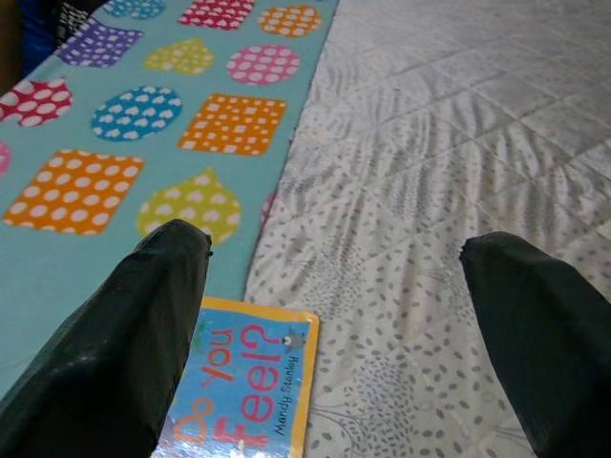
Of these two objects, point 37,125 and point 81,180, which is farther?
point 37,125

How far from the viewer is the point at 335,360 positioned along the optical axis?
0.368 metres

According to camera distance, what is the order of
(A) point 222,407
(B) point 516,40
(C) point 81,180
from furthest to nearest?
(B) point 516,40
(C) point 81,180
(A) point 222,407

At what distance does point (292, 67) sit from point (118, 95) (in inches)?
11.59

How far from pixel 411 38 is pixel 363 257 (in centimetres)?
51.8

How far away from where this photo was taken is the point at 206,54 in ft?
2.317

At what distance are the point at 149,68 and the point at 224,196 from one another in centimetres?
35.0

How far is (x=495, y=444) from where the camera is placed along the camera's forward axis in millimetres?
322

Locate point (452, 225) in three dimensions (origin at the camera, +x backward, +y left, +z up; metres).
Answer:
(-0.461, -0.175, 0.002)

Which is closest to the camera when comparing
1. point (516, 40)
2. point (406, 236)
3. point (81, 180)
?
point (406, 236)

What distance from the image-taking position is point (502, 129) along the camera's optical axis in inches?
22.37

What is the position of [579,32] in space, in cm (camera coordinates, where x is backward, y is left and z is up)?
(-74.4, -52.8, 37.6)

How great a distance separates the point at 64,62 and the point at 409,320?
726 mm

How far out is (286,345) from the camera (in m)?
0.369

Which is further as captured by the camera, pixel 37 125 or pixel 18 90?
pixel 18 90

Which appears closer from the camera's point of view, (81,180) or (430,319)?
(430,319)

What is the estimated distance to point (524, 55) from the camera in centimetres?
69.4

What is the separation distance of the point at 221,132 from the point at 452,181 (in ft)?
1.096

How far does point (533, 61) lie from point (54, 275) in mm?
804

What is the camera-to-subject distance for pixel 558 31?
747 mm

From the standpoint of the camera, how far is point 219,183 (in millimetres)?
506

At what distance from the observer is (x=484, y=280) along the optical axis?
0.306ft

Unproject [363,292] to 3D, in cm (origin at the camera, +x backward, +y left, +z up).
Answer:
(-40.9, -6.1, -6.9)
